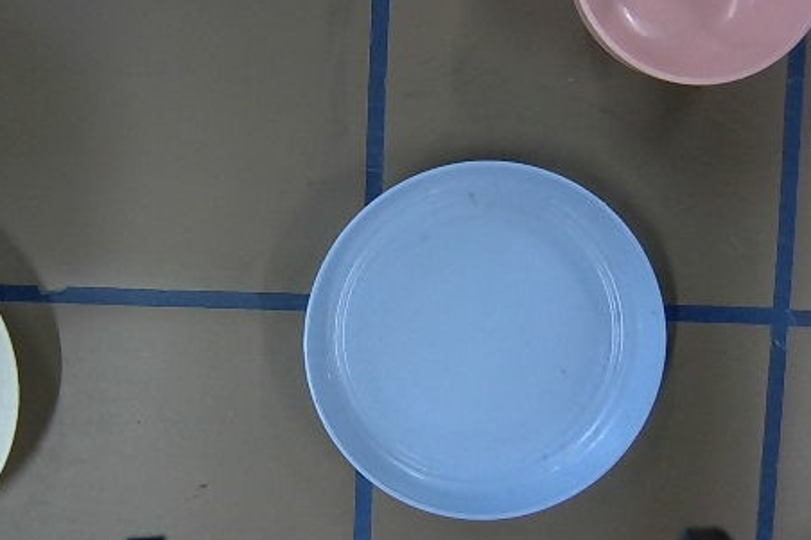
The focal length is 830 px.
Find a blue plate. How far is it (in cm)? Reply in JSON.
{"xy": [487, 309], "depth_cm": 47.9}
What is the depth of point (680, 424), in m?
0.49
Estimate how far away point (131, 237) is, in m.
0.48
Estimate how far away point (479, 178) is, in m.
0.47
